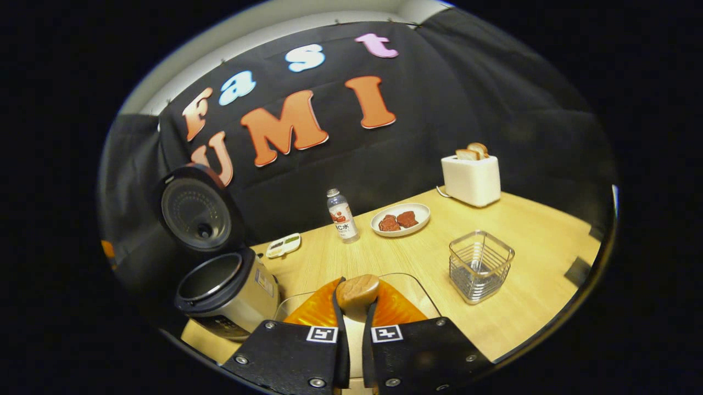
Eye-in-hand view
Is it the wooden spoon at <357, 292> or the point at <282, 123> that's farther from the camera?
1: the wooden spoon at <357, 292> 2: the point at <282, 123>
2
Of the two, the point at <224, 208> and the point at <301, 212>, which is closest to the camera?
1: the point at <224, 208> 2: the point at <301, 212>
1
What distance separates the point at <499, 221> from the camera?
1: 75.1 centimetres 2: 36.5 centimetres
2
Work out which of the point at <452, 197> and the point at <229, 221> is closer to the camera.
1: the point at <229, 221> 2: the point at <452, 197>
1
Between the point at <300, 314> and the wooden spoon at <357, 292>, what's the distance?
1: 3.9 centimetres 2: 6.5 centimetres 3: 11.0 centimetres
1
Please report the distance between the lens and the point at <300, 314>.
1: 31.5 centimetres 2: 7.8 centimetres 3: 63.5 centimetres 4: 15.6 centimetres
2
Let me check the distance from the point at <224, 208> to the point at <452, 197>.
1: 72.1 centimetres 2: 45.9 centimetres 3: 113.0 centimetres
1
